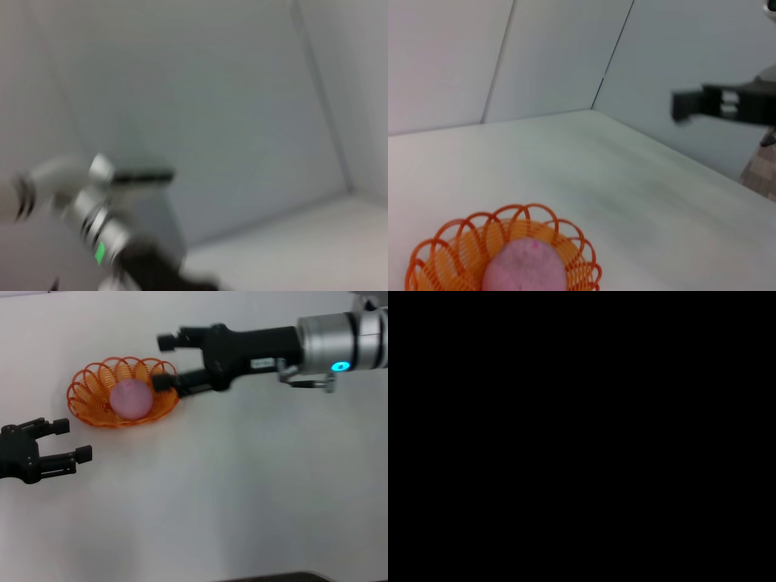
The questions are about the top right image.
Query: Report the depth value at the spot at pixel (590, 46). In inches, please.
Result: Roughly 30.3 in from the viewpoint.
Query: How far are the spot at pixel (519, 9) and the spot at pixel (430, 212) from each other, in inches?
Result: Looks like 12.7 in.
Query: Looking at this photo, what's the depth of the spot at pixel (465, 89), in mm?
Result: 529 mm.
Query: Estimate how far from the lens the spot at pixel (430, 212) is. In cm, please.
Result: Estimated at 36.3 cm.
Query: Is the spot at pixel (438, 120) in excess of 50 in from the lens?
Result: no
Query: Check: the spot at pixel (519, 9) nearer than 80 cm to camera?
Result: yes
